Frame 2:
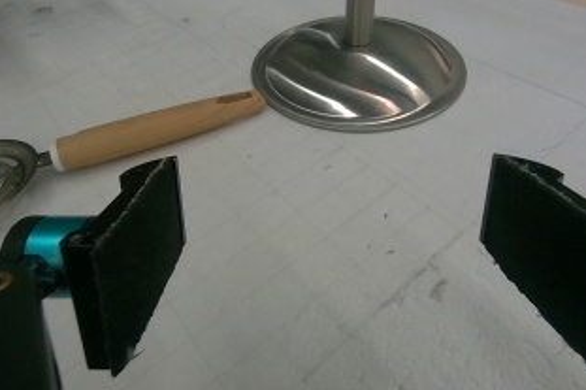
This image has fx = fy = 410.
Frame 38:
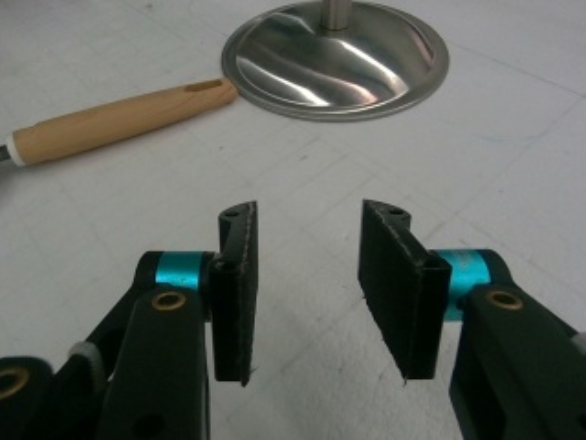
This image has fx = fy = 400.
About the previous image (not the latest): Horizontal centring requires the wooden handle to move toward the right.
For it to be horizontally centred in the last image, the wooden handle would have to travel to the right.
